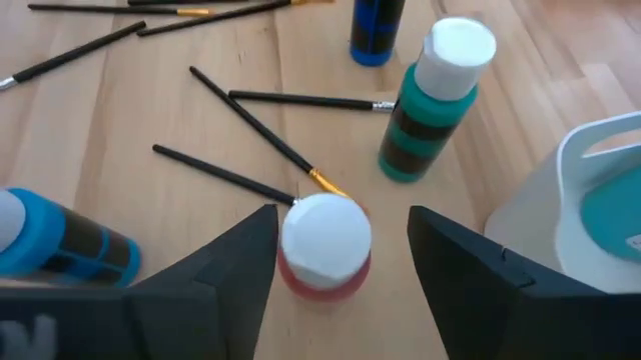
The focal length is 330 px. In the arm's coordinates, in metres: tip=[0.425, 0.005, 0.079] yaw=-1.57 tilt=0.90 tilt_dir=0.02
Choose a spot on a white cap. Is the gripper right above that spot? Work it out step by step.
White cap: pixel (326, 240)
Spot straight below the gripper: (349, 236)
Offset right in the image ≈ -0.008 m
Offset up in the image ≈ -0.008 m
Image right, in the arm's axes = (cos(yaw), sin(yaw)) = (cos(-1.57), sin(-1.57)) = (0.001, -1.000)
Image up, in the arm's axes = (-sin(yaw), cos(yaw)) = (1.000, 0.001)
Move = offset right × image right + offset up × image up = -0.008 × (0.001, -1.000) + (-0.008) × (1.000, 0.001) = (-0.008, 0.008) m
Target = tip + move = (0.425, 0.005) + (-0.008, 0.008) = (0.417, 0.013) m
Length of the move = √((-0.008)² + 0.008²) = 0.011 m
Lined up (within 0.02 m)? 0.011 < 0.02, so yes
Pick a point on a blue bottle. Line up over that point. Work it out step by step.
Blue bottle: pixel (58, 249)
Spot straight below the gripper: (349, 236)
Offset right in the image ≈ -0.115 m
Offset up in the image ≈ 0.001 m
Image right, in the arm's axes = (cos(yaw), sin(yaw)) = (cos(-1.57), sin(-1.57)) = (0.001, -1.000)
Image up, in the arm's axes = (-sin(yaw), cos(yaw)) = (1.000, 0.001)
Move = offset right × image right + offset up × image up = -0.115 × (0.001, -1.000) + 0.001 × (1.000, 0.001) = (0.001, 0.115) m
Target = tip + move = (0.425, 0.005) + (0.001, 0.115) = (0.426, 0.120) m
Length of the move = √(0.001² + 0.115²) = 0.115 m
Lined up to begin with (within 0.02 m)? 0.115 ≥ 0.02, so no
